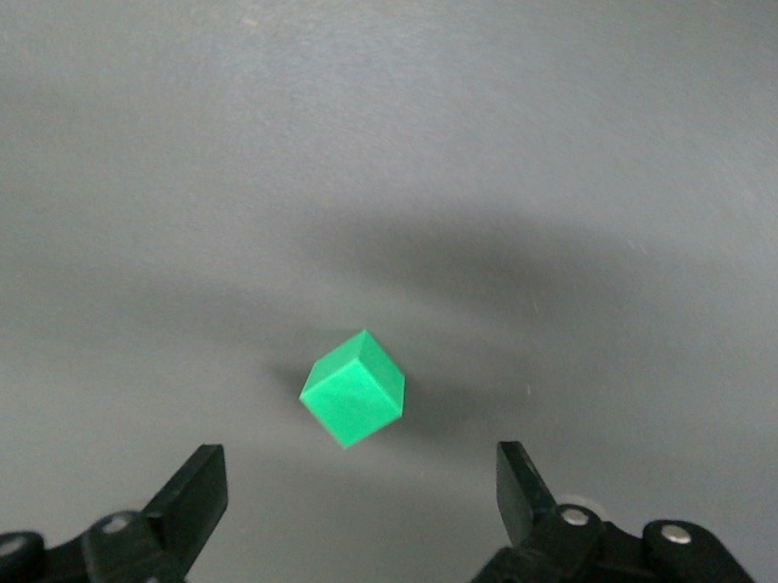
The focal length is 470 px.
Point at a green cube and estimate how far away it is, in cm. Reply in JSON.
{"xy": [351, 389], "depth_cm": 21.4}
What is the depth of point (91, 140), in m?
0.213
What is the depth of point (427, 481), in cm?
26.0
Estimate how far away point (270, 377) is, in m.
0.250
